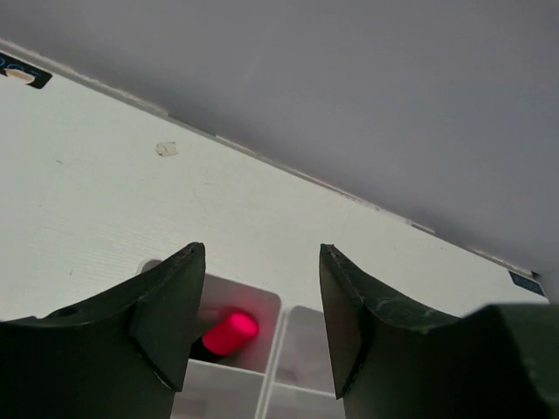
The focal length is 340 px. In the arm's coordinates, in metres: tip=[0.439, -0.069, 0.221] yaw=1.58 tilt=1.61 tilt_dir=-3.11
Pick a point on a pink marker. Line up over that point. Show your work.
Pink marker: pixel (230, 333)
Where the gripper would land: (144, 375)
Offset right in the image ≈ 0.033 m
Offset up in the image ≈ 0.009 m
Image right, in the arm's axes = (cos(yaw), sin(yaw)) = (cos(1.58), sin(1.58)) = (-0.009, 1.000)
Image up, in the arm's axes = (-sin(yaw), cos(yaw)) = (-1.000, -0.009)
Move = offset right * image right + offset up * image up = 0.033 * (-0.009, 1.000) + 0.009 * (-1.000, -0.009) = (-0.009, 0.033) m
Goal = tip + move = (0.439, -0.069) + (-0.009, 0.033) = (0.430, -0.036) m
Distance to move = sqrt((-0.009)^2 + 0.033^2) = 0.034 m
Lined up already (within 0.02 m)? 0.034 >= 0.02, so no
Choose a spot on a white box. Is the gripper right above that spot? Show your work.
White box: pixel (276, 391)
Where the gripper would land: (144, 375)
Offset right in the image ≈ 0.070 m
Offset up in the image ≈ -0.025 m
Image right, in the arm's axes = (cos(yaw), sin(yaw)) = (cos(1.58), sin(1.58)) = (-0.009, 1.000)
Image up, in the arm's axes = (-sin(yaw), cos(yaw)) = (-1.000, -0.009)
Move = offset right * image right + offset up * image up = 0.070 * (-0.009, 1.000) + (-0.025) * (-1.000, -0.009) = (0.024, 0.070) m
Goal = tip + move = (0.439, -0.069) + (0.024, 0.070) = (0.463, 0.001) m
Distance to move = sqrt(0.024^2 + 0.070^2) = 0.074 m
Lined up (within 0.02 m)? 0.074 >= 0.02, so no
